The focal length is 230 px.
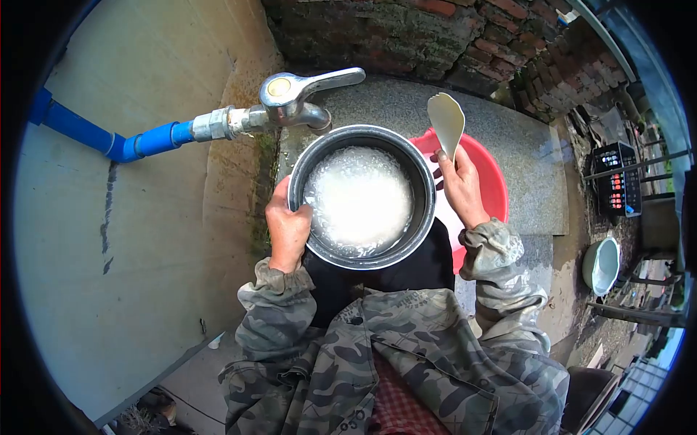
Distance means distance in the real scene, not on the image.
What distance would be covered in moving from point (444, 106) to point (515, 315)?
319 mm

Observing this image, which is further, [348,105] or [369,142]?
[348,105]

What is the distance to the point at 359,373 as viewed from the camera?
0.229 metres

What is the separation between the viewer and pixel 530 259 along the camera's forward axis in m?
0.767

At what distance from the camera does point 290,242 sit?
0.292 metres

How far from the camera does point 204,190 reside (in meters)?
0.323

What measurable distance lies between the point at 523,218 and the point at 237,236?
1.040m

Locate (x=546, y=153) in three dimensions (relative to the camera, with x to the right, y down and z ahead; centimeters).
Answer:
(99.2, -36.0, 82.2)

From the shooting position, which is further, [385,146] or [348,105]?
[348,105]

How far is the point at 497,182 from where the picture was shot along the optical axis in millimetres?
600

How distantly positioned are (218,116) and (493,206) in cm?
71.4

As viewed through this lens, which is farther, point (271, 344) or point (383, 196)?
point (383, 196)

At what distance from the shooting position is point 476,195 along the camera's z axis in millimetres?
285

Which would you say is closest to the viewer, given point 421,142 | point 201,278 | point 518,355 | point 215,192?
point 518,355

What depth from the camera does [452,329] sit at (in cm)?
28.7

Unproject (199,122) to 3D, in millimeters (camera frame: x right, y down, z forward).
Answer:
(-130, -81, 136)

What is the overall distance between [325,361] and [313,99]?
2.583 feet

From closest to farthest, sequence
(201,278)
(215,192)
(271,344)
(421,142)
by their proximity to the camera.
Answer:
(271,344) → (201,278) → (215,192) → (421,142)

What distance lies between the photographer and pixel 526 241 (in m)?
0.775

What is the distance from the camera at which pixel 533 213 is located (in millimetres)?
788

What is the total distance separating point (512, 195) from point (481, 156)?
0.333m

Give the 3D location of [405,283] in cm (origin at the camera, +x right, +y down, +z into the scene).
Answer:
(9.4, 12.1, 42.7)

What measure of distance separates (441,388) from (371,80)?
0.920 meters
